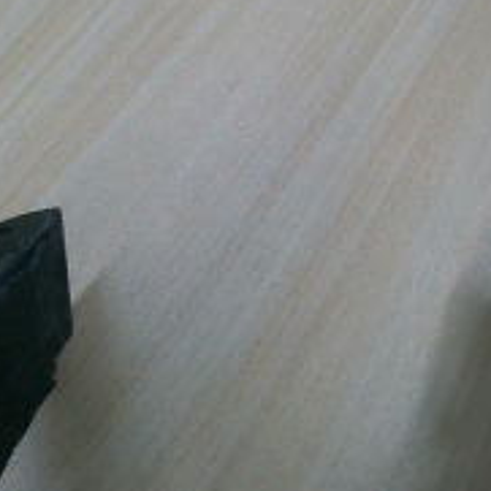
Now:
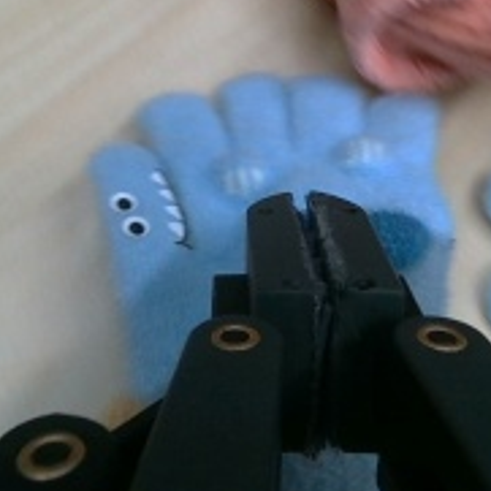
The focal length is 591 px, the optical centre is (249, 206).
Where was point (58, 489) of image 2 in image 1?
on the gripper
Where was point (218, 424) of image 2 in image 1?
on the gripper
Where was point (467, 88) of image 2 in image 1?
out of view
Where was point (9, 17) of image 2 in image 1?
out of view
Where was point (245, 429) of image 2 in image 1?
on the gripper
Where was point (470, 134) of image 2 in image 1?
out of view
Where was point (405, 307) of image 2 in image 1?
on the gripper
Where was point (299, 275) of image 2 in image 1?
on the gripper
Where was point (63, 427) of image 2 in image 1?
on the gripper
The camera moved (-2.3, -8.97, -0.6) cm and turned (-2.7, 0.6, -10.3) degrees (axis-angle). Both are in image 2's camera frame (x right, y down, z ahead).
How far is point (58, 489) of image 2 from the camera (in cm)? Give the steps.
In image 1: it moves with the camera, so can't triangulate
Depth ~ 5.3 cm
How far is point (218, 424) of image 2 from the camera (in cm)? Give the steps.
In image 1: it moves with the camera, so can't triangulate
Depth ~ 5.8 cm
